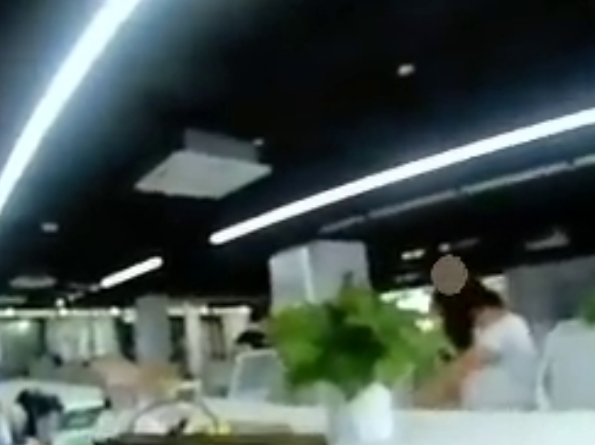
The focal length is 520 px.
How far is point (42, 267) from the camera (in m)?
5.124
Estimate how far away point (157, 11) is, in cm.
246.1
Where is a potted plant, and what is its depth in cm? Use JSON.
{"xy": [356, 343], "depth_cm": 97.5}
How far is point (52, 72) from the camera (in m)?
2.703
